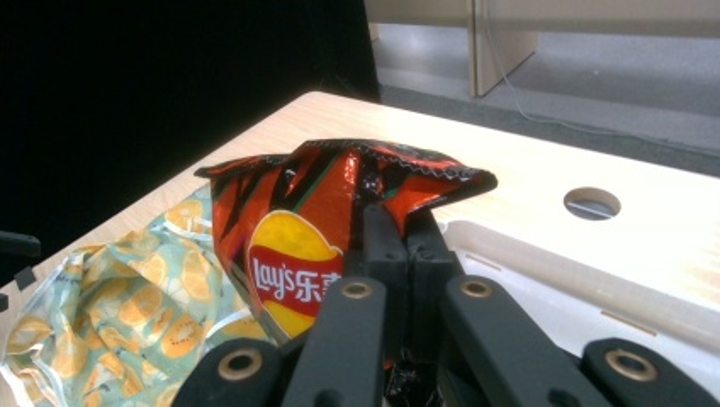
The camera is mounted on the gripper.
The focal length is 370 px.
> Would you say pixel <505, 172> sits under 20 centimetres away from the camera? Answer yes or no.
no
